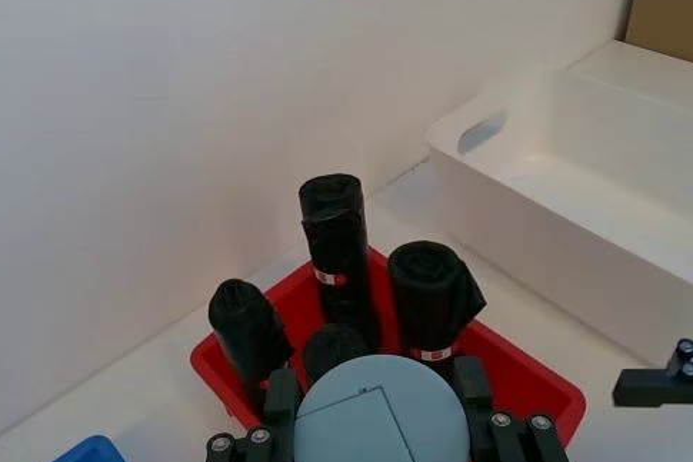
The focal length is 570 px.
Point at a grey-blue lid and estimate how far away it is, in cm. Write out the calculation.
Pixel: (382, 431)
Opposite edges: (295, 435), (466, 426)
Size in the image = sqrt((466 - 295)**2 + (435 - 426)**2) = 171 px
Actual size ~ 4.9 cm
Distance = focal length * actual size / size in the image = 570 * 4.9 / 171 = 16.3 cm
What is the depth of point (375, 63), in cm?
56.3
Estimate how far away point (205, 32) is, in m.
0.43
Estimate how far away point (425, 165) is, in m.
0.69
